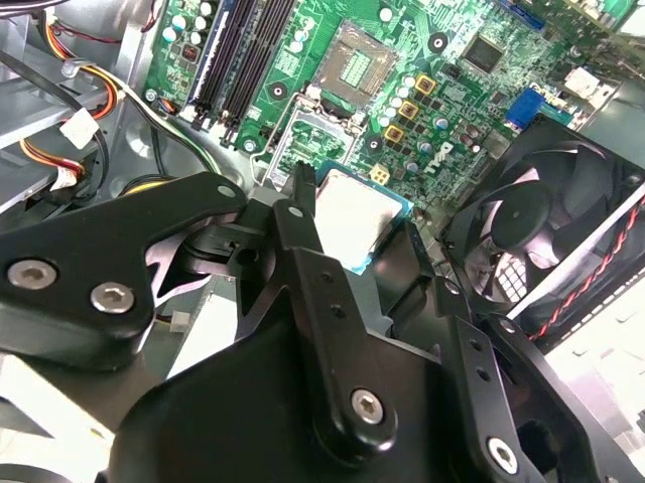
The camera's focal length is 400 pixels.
Prompt: Depth check: which is nearer the camera, the cpu near (366, 213) or the point at (109, 313)?
Response: the point at (109, 313)

Prompt: How do the point at (265, 19) and the black fan near (533, 231) compare, which is closer to the camera?
Response: the black fan near (533, 231)

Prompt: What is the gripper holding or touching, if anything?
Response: It is holding a square computer chip with a silvery top and a blue-green edge.

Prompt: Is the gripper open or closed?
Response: It is partly closed, with its fingers around a chip.

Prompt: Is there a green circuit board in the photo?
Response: Yes, there is.

Prompt: is the camera less than 5 inches away from the point at (285, 439)
Response: yes

Prompt: which is deeper the point at (166, 331) or the point at (133, 290)
Response: the point at (166, 331)

